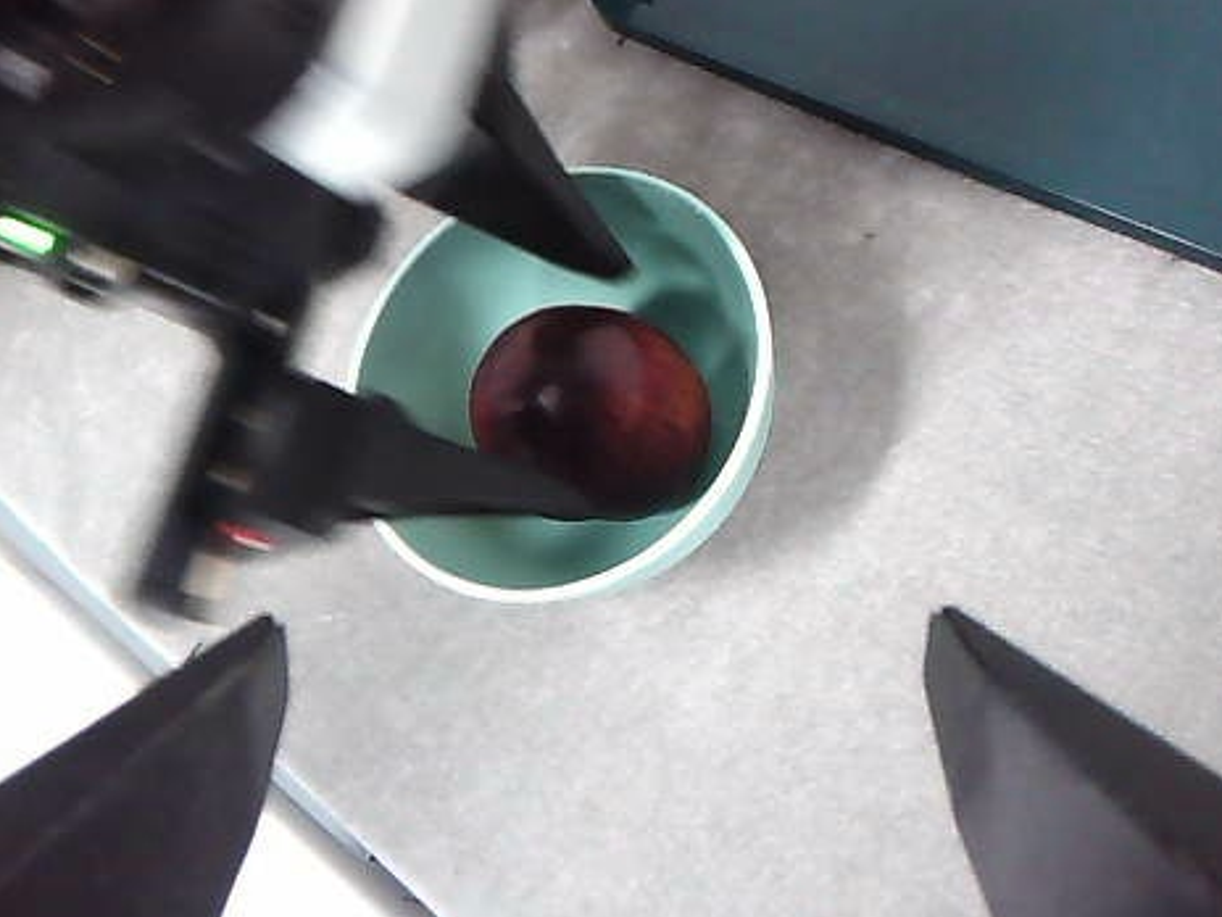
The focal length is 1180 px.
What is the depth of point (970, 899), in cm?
27.9
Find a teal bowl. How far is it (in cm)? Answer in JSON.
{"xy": [464, 288], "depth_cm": 34.7}
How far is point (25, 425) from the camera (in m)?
0.444
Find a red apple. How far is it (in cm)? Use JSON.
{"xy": [580, 393], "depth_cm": 29.4}
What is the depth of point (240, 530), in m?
0.226
